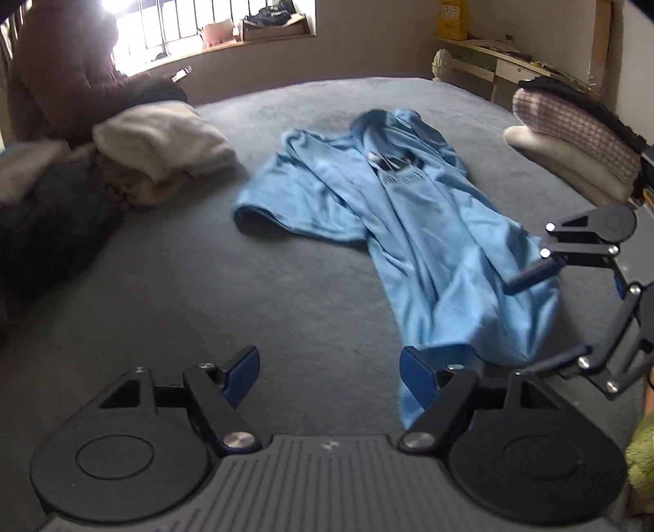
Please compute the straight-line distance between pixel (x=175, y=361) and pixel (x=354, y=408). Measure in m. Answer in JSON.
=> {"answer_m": 0.157}
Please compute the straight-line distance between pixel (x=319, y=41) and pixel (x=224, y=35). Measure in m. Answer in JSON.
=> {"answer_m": 0.667}
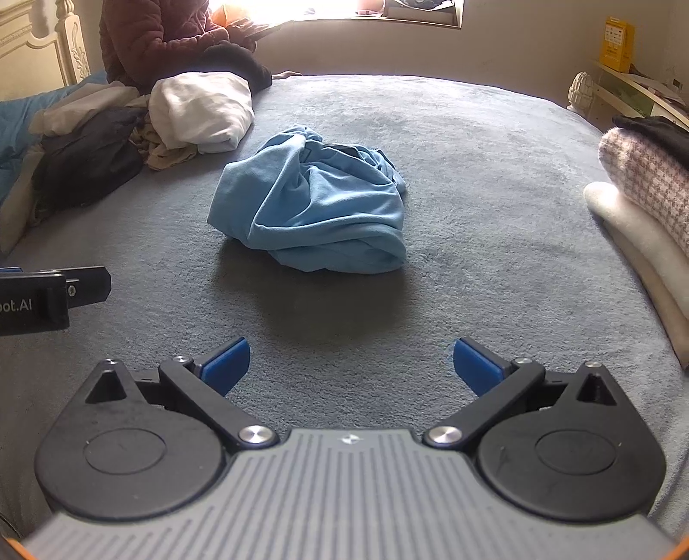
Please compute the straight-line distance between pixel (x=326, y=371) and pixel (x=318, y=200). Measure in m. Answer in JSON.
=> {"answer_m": 0.148}
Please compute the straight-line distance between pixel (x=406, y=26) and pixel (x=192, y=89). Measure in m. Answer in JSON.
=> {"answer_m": 1.232}
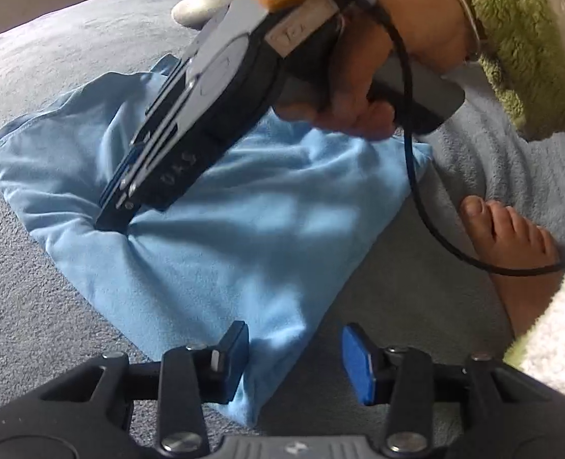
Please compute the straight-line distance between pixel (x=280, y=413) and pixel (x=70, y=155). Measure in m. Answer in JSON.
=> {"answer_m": 0.192}
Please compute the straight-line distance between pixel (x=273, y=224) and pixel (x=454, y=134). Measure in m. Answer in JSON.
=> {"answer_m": 0.210}
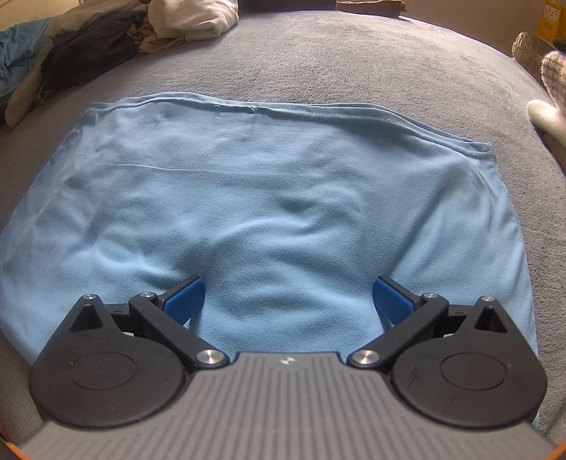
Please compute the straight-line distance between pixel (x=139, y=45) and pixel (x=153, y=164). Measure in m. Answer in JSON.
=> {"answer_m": 0.454}
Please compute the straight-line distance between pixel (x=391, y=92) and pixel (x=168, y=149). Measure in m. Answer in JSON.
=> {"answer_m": 0.242}
